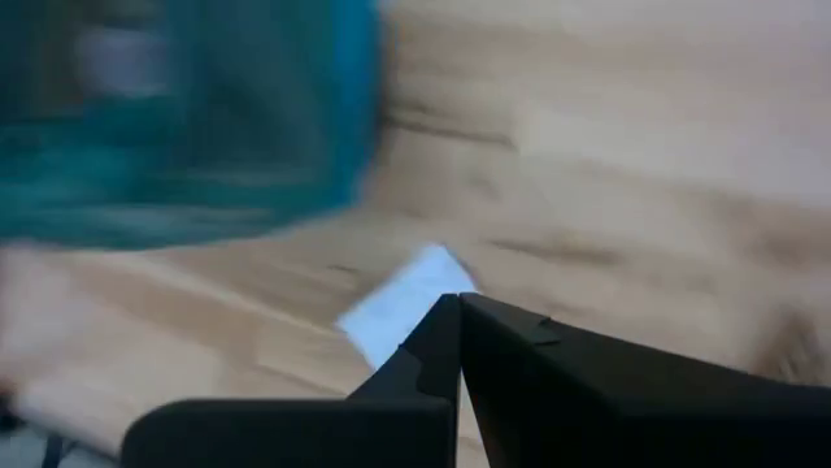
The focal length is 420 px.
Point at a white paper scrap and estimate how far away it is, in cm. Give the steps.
Position in the image: (379, 323)
Edges: (356, 345), (458, 262)
Size in the image = √((458 - 356)² + (345 - 262)²) = 132 px
Actual size ≈ 11.1 cm
Depth = focal length · actual size / size in the image = 420 · 11.1 / 132 = 35.3 cm
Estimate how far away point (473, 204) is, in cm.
32.2
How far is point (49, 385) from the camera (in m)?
0.449
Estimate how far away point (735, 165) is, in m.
0.274
